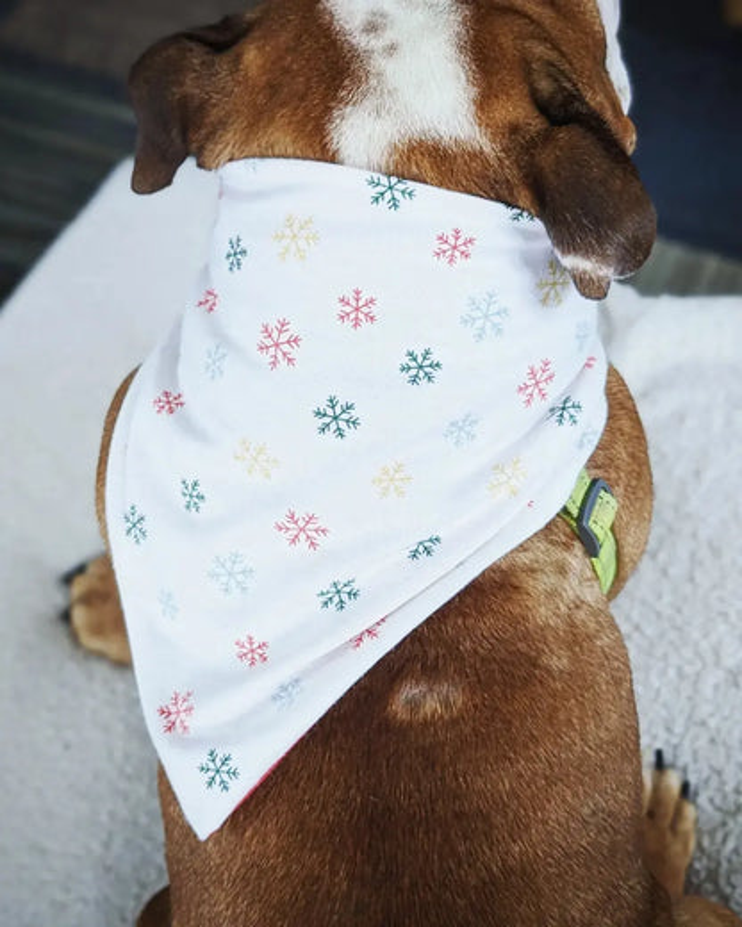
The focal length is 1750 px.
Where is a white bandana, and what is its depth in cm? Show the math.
Position in the image: (332, 450)
Edge pixels: (166, 771), (471, 198)
Size in the image = sqrt((471 - 166)^2 + (771 - 198)^2) = 649 px
Actual size: about 32.0 cm
Depth = focal length * actual size / size in the image = 1750 * 32.0 / 649 = 86.3 cm
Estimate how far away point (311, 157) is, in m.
0.85
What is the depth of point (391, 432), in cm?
85.6
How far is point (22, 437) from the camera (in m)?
1.22
